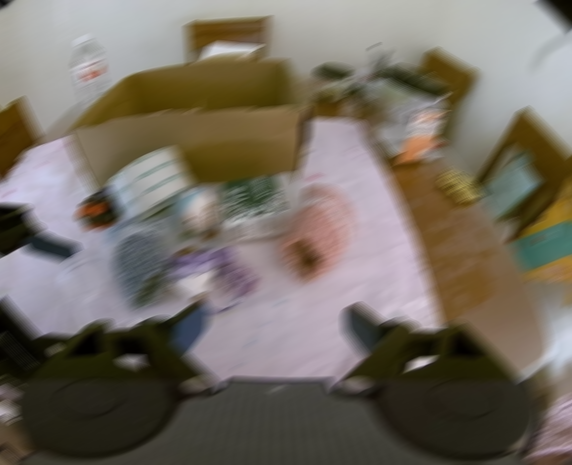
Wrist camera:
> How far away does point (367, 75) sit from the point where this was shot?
About 47.0 centimetres
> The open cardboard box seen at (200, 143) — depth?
About 27.0 centimetres
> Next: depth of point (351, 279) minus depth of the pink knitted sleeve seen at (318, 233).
About 3.6 centimetres
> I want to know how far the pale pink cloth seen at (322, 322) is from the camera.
About 22.1 centimetres
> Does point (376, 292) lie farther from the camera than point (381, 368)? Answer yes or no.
Yes
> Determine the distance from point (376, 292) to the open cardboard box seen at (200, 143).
About 24.0 centimetres
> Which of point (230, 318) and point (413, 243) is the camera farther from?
Point (413, 243)
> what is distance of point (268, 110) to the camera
About 24.6 centimetres
